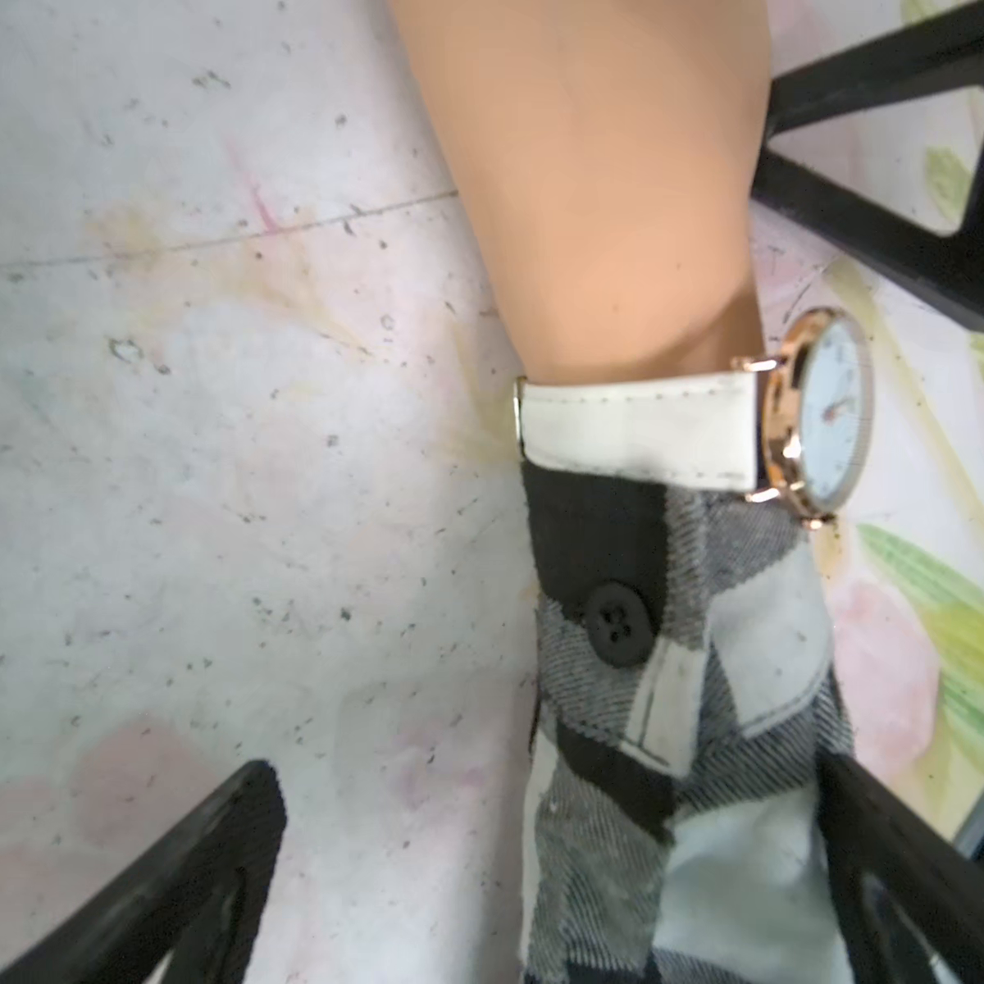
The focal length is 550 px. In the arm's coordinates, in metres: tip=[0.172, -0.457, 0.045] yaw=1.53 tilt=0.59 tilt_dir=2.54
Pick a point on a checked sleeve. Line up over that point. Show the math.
Checked sleeve: pixel (690, 681)
Where the gripper would land: (493, 710)
Error right in the image ~ 0.017 m
Error up in the image ~ 0.021 m
Image right, in the arm's axes = (cos(yaw), sin(yaw)) = (cos(1.53), sin(1.53)) = (0.041, 0.999)
Image up, in the arm's axes = (-sin(yaw), cos(yaw)) = (-0.999, 0.041)
Move = error right * image right + error up * image up = 0.017 * (0.041, 0.999) + 0.021 * (-0.999, 0.041) = (-0.020, 0.018) m
Target = tip + move = (0.172, -0.457) + (-0.020, 0.018) = (0.152, -0.439) m
Distance to move = sqrt((-0.020)**2 + 0.018**2) = 0.027 m
Lined up before moving (within 0.02 m)? 0.027 >= 0.02, so no
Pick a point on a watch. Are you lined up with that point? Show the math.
Watch: pixel (823, 417)
Where the gripper would land: (493, 710)
Error right in the image ~ 0.039 m
Error up in the image ~ 0.059 m
Image right, in the arm's axes = (cos(yaw), sin(yaw)) = (cos(1.53), sin(1.53)) = (0.041, 0.999)
Image up, in the arm's axes = (-sin(yaw), cos(yaw)) = (-0.999, 0.041)
Move = error right * image right + error up * image up = 0.039 * (0.041, 0.999) + 0.059 * (-0.999, 0.041) = (-0.057, 0.041) m
Target = tip + move = (0.172, -0.457) + (-0.057, 0.041) = (0.115, -0.416) m
Distance to move = sqrt((-0.057)**2 + 0.041**2) = 0.070 m
Lined up (within 0.02 m)? 0.070 >= 0.02, so no
